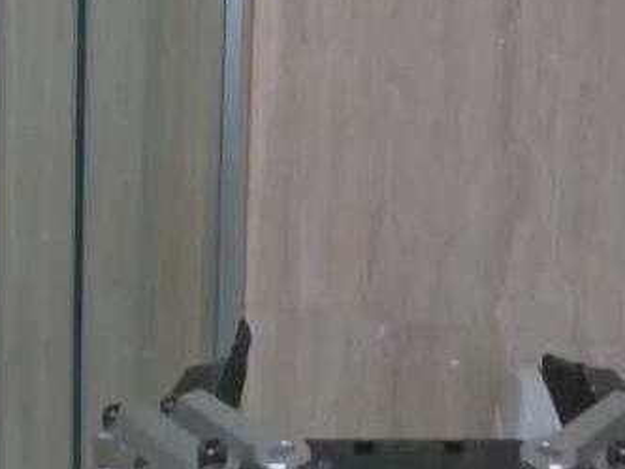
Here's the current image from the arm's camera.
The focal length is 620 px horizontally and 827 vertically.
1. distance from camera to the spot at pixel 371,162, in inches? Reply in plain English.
In camera coordinates, the spot at pixel 371,162 has a depth of 31.3 in.
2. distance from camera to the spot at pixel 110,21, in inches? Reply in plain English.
In camera coordinates, the spot at pixel 110,21 has a depth of 19.7 in.
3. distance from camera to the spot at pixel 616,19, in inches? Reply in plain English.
In camera coordinates, the spot at pixel 616,19 has a depth of 29.5 in.
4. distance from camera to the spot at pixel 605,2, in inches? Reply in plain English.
In camera coordinates, the spot at pixel 605,2 has a depth of 29.5 in.
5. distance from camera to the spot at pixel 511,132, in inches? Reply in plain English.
In camera coordinates, the spot at pixel 511,132 has a depth of 30.5 in.
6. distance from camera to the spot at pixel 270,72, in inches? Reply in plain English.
In camera coordinates, the spot at pixel 270,72 has a depth of 31.5 in.
